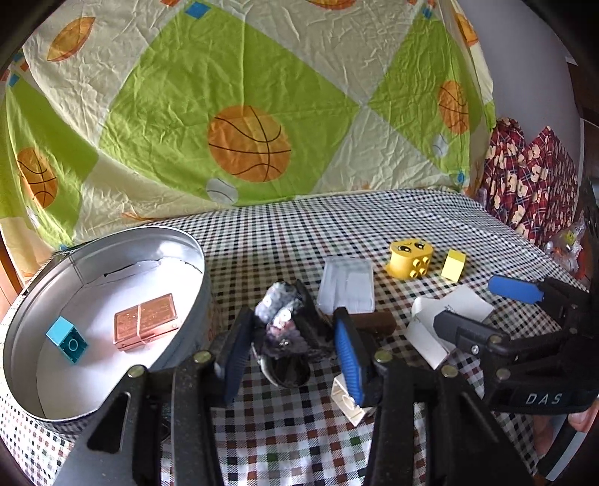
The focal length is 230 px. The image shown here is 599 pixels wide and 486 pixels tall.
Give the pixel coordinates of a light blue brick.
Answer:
[67, 342]

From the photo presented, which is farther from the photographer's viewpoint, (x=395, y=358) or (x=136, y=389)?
(x=395, y=358)

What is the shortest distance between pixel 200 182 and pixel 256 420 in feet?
1.364

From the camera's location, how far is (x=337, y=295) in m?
0.209

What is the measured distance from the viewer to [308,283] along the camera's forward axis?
0.255 metres

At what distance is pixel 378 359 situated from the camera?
7.4 cm

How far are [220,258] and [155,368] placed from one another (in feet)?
0.722

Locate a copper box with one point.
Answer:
(146, 325)

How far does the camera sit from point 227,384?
0.229ft

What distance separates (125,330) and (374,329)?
0.223m

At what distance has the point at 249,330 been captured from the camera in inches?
4.18

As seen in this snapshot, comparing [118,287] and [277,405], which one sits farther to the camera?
[118,287]

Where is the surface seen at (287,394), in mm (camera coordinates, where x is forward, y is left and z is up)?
(144, 4, -101)

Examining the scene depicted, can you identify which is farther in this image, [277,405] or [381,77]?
[381,77]

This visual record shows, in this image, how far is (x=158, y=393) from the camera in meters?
0.062

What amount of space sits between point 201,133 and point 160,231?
0.216 metres

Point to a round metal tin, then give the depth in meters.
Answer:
[123, 242], 0.252 meters

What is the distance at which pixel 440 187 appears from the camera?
0.517 meters

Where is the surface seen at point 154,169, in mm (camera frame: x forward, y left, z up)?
(363, 269, 167)

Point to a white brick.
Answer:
(347, 399)

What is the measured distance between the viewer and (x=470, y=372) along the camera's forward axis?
0.133 meters
